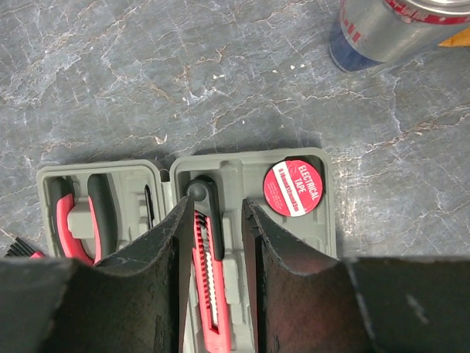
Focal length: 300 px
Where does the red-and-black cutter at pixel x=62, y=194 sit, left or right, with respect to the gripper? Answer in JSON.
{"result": "left"}
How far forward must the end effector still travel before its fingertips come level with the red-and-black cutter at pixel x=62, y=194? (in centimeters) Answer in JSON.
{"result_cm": 7.2}
